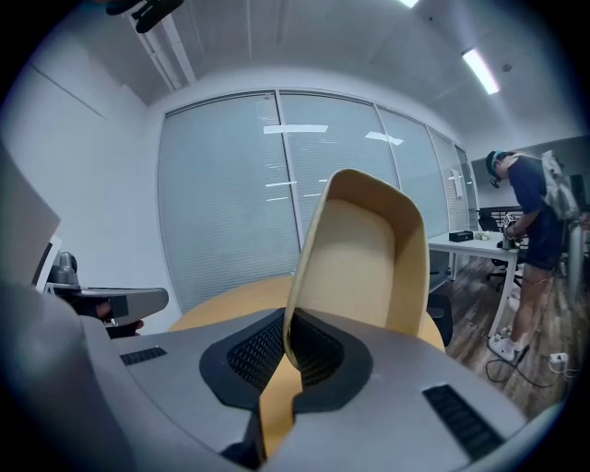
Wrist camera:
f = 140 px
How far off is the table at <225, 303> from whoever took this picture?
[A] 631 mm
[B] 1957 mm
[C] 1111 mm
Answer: [A]
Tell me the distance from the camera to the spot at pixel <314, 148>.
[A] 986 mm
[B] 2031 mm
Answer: [A]
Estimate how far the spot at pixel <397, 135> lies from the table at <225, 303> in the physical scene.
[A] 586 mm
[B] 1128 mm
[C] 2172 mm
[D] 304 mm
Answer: [C]
